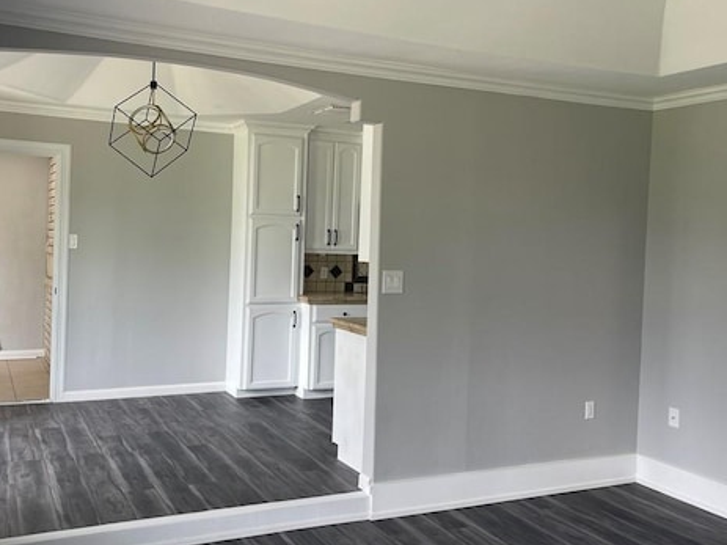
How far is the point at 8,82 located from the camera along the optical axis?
482 centimetres

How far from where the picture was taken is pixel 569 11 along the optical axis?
3554 mm

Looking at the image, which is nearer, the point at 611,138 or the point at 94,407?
the point at 611,138

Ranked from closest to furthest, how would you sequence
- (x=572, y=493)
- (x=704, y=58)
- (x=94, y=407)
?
1. (x=704, y=58)
2. (x=572, y=493)
3. (x=94, y=407)

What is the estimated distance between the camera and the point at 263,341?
6169 millimetres

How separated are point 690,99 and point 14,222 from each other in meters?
6.49

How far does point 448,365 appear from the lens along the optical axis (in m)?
4.12

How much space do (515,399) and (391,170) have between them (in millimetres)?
1545

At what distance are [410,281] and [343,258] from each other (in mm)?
2914

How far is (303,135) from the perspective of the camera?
6231 millimetres

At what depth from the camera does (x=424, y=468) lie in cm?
408

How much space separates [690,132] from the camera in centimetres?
443

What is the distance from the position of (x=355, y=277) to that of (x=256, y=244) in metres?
1.24

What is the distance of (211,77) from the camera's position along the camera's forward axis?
5.36 m

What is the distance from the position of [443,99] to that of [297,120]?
2.14 m

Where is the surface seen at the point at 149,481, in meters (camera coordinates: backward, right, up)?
(-4.02, -1.18, -1.15)

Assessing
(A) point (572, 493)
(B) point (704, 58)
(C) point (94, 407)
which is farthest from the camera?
(C) point (94, 407)

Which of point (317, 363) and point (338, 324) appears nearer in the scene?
point (338, 324)

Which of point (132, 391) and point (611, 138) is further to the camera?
point (132, 391)

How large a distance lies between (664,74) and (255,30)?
2.21m

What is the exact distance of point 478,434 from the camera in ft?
13.9

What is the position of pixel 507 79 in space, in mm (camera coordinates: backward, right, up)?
(-4114, 808, 1083)

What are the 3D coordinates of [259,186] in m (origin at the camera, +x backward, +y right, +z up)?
(-6.07, -0.87, 0.72)
